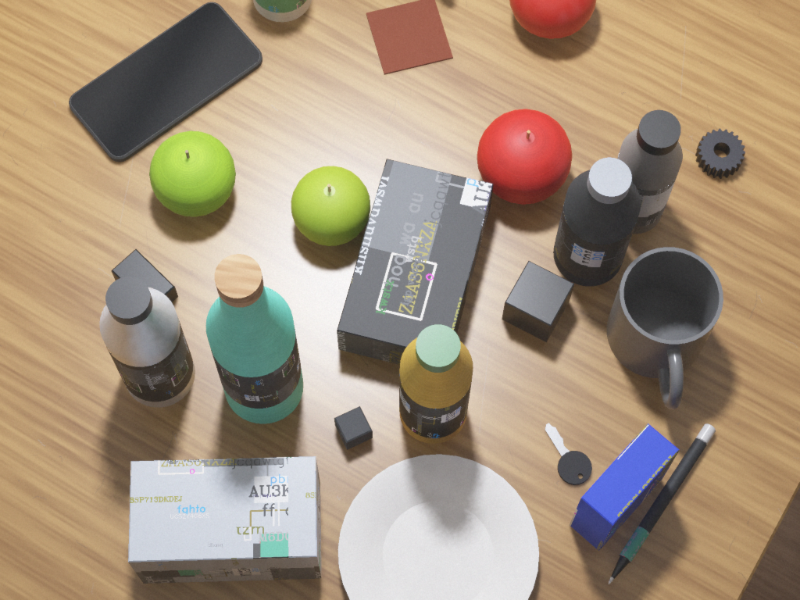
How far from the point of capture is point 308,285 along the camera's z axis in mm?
1320

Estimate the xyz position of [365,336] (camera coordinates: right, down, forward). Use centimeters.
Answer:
(-2.6, 2.7, 125.8)

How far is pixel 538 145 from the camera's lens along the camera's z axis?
128.8 centimetres

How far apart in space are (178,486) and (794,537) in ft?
3.735

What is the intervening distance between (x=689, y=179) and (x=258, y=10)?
37.6 cm

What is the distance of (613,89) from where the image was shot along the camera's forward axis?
1380 millimetres

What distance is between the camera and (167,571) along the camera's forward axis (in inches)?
47.24

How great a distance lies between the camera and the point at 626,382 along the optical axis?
1294 millimetres

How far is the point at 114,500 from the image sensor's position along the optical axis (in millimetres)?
1260

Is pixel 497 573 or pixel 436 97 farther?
pixel 436 97

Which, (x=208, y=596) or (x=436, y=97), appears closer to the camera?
(x=208, y=596)

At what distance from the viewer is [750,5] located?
140.7 centimetres

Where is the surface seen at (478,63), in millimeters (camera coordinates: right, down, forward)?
(64, -192, 1388)

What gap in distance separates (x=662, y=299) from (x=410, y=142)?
23.6 centimetres

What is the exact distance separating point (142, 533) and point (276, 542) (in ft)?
0.304

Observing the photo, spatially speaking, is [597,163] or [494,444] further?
[494,444]

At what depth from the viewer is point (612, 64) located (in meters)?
1.388
